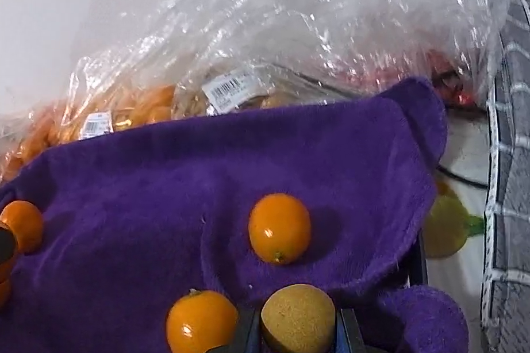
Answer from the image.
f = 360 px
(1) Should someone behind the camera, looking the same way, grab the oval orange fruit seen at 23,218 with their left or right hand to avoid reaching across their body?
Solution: Left
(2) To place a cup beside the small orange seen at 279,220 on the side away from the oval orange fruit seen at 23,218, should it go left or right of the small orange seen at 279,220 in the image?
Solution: Right
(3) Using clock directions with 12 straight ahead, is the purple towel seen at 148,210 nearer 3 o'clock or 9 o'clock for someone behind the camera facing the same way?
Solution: 9 o'clock
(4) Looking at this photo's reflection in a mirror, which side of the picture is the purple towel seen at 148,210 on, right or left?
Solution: Right
